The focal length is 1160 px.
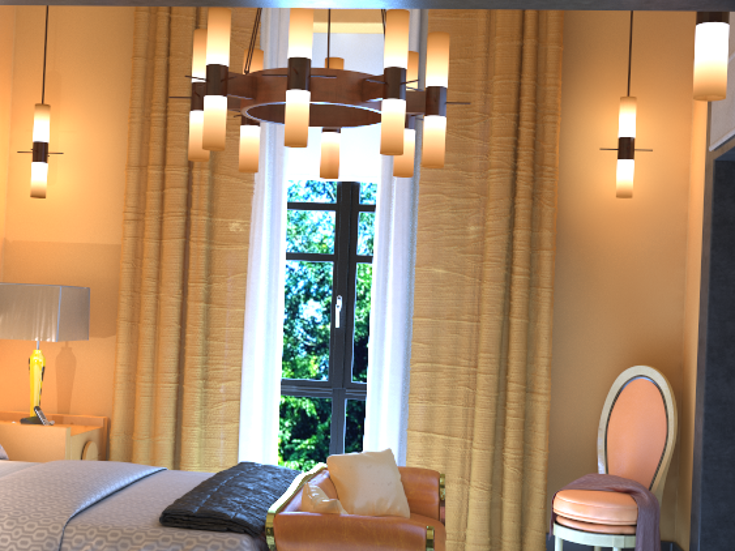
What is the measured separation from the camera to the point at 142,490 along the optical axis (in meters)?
4.88

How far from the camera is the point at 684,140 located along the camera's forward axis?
6.41 metres

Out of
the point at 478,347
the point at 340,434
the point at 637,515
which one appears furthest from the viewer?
the point at 340,434

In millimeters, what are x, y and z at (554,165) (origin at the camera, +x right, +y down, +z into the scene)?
(998, -591, 6273)

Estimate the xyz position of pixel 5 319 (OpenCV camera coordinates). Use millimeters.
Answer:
(-1905, 230, 6013)

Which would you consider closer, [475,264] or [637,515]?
[637,515]

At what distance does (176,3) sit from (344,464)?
301 cm

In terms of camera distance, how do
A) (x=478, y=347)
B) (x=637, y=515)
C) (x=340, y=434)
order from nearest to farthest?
(x=637, y=515), (x=478, y=347), (x=340, y=434)

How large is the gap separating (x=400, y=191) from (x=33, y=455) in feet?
7.93

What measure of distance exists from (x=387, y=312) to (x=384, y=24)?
7.03 ft

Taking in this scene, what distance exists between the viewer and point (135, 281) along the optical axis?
6513 mm

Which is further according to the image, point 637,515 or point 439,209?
point 439,209

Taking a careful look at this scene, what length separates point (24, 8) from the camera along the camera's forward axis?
22.3 ft

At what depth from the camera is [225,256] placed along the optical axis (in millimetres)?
6470

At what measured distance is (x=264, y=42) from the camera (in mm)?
6520

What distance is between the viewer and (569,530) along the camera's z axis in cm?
577

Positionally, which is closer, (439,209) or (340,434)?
(439,209)

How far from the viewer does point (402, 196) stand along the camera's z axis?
639 cm

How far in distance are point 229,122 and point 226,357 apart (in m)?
1.32

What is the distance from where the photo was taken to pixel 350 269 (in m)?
6.81

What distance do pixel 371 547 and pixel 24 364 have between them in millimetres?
3310

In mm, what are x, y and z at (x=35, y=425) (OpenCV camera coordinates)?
(-1748, 788, 6018)

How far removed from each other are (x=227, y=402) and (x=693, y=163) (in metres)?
2.86
